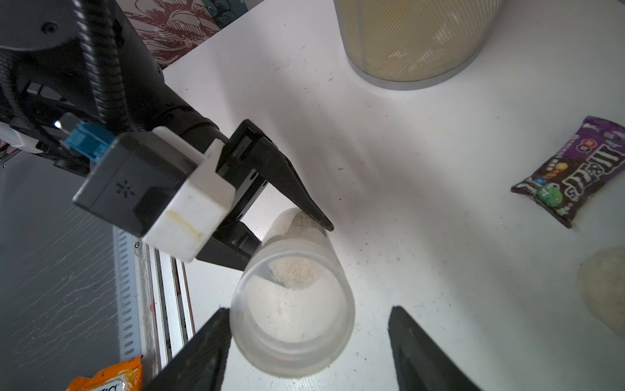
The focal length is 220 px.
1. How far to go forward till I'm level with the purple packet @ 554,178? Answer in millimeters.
About 155 mm.
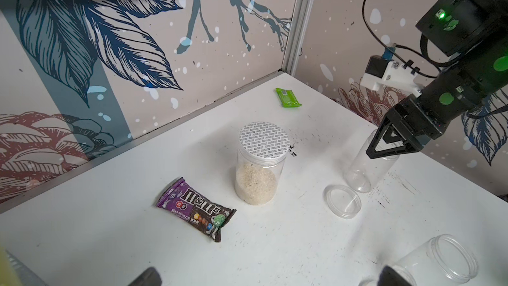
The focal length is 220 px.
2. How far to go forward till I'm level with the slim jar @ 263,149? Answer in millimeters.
About 236 mm.
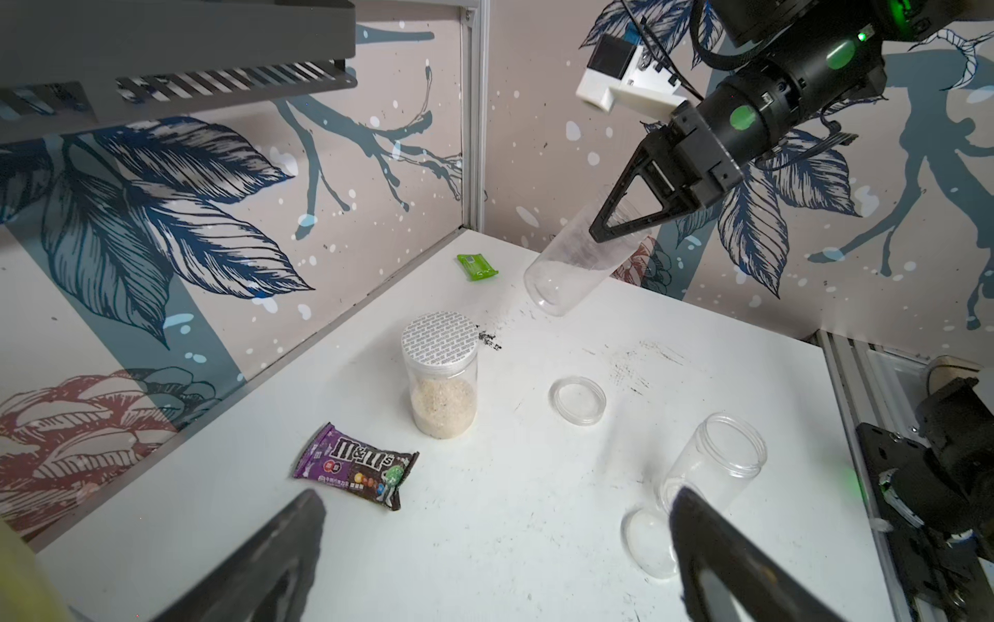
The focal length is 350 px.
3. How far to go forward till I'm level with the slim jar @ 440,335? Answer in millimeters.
About 264 mm.
